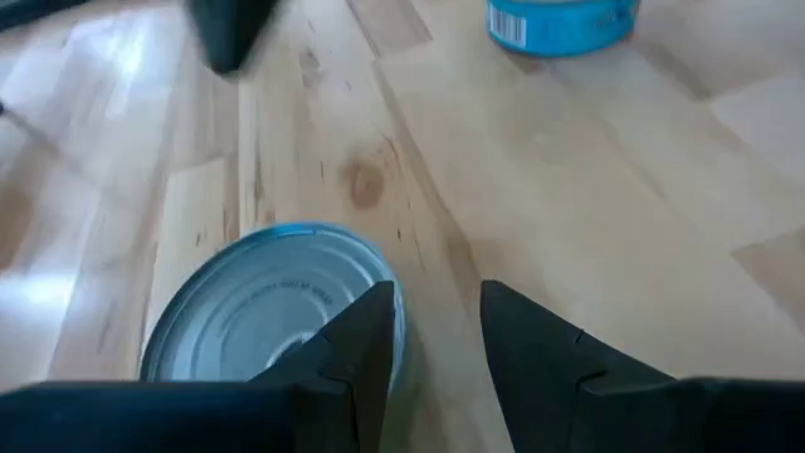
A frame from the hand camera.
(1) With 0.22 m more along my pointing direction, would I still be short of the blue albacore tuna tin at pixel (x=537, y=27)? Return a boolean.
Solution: False
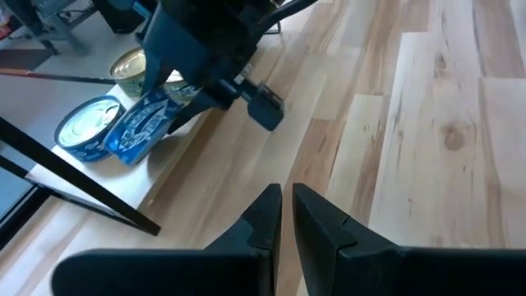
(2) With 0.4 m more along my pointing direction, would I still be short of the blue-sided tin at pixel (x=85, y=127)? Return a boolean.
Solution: False
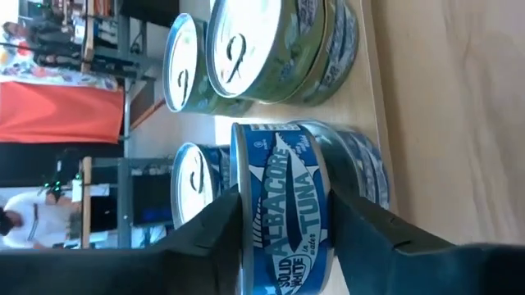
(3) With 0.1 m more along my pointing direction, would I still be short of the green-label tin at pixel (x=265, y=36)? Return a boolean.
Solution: False
